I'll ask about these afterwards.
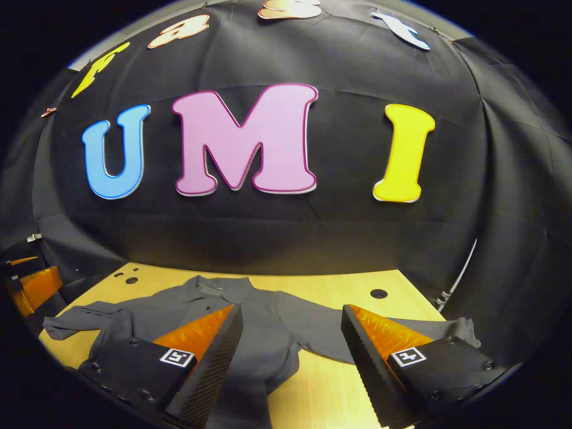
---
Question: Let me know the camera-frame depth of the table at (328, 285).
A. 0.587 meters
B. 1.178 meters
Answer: A. 0.587 meters

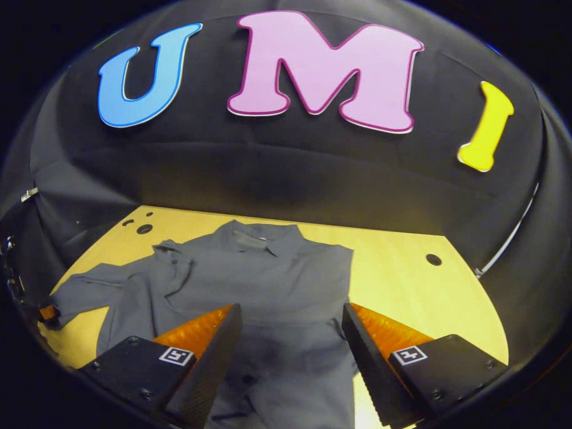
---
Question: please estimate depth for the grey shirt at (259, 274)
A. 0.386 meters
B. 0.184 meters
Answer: A. 0.386 meters

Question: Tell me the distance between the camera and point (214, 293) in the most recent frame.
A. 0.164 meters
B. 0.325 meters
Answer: B. 0.325 meters

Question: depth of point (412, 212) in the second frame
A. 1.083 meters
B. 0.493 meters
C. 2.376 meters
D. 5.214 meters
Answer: B. 0.493 meters

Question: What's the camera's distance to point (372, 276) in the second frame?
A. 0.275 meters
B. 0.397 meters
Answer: B. 0.397 meters

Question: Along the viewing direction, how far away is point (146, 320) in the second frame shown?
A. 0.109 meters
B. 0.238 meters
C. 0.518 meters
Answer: B. 0.238 meters

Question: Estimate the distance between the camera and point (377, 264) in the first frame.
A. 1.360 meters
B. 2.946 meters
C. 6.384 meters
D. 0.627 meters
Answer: D. 0.627 meters

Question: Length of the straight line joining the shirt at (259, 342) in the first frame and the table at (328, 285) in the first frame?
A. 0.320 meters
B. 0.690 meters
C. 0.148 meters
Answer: A. 0.320 meters

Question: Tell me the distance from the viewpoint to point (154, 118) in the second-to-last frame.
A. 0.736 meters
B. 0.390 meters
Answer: B. 0.390 meters

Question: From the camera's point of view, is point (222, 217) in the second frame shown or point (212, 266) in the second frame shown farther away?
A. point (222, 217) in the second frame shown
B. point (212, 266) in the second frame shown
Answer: A. point (222, 217) in the second frame shown

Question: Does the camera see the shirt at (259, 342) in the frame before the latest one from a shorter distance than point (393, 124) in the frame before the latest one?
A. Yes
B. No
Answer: A. Yes

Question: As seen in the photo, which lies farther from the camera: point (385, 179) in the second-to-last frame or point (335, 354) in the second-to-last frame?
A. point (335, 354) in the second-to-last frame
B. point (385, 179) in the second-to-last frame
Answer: B. point (385, 179) in the second-to-last frame

